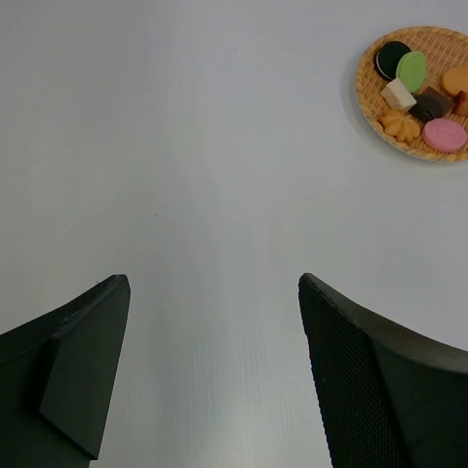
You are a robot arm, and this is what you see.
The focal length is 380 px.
width across the pink cookie seen at (445,136): 4.3 centimetres.
the green cookie seen at (412,63) camera range: 41.7 centimetres.
distance the green cookie seen at (412,63) to the pink cookie seen at (445,136): 8.8 centimetres.
